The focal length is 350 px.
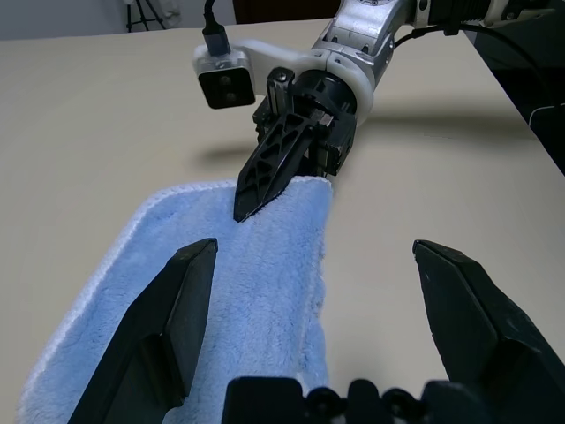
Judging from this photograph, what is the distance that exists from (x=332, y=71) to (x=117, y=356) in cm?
22.7

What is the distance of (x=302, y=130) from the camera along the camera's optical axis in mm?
226

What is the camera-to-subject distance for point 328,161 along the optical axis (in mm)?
241

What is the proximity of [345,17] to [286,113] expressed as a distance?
0.297 feet

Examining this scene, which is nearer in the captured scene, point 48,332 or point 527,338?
point 527,338

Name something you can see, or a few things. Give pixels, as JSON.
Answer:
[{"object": "towel", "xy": [239, 283]}]

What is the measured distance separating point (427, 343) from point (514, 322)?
0.404ft

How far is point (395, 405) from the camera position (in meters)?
0.062

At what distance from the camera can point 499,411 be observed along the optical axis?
0.075 metres

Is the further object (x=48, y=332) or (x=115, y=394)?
(x=48, y=332)

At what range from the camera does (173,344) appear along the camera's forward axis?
0.076m

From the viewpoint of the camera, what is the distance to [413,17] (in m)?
0.275

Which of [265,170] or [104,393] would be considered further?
[265,170]

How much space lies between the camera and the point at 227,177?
29.7 centimetres

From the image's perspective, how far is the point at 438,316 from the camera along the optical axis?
10.0 centimetres

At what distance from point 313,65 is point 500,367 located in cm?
22.5

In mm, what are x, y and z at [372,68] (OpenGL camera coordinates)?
(64, 105, -249)

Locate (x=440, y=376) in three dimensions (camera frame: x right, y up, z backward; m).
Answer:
(0.079, -0.081, -0.174)
